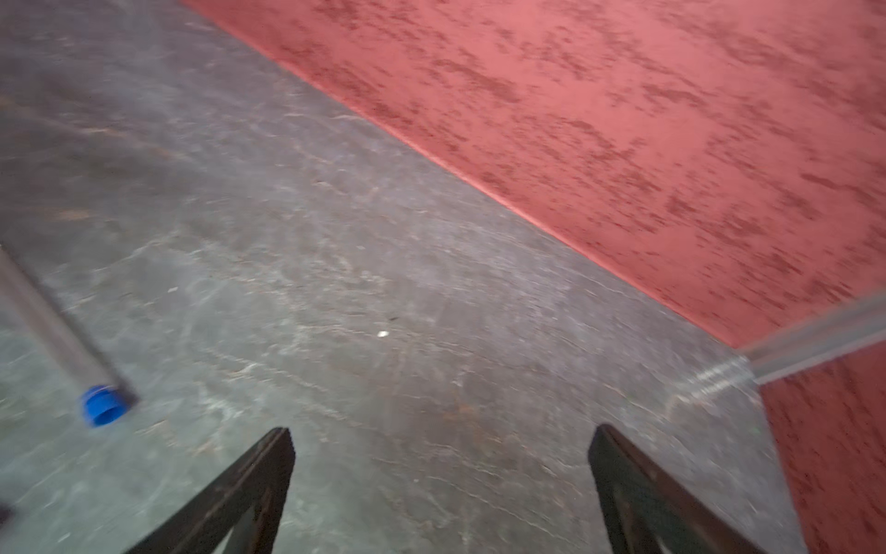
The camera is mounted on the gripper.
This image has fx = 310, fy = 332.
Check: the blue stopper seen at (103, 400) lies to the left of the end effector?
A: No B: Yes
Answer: B
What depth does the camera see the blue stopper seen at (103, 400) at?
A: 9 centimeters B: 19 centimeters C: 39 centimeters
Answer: B
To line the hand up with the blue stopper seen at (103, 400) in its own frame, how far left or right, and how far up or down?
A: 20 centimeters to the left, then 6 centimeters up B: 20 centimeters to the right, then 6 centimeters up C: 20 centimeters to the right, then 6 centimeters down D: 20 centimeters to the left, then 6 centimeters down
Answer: D
